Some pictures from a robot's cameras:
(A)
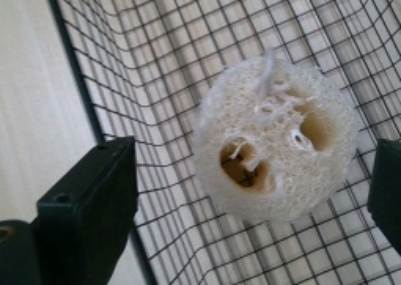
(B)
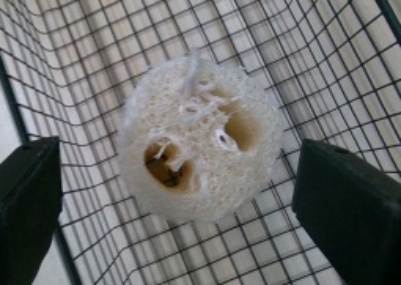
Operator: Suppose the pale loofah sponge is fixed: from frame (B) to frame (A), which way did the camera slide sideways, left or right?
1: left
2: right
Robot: 1
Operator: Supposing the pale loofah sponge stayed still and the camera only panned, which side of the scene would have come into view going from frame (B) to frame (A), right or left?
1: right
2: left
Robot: 2
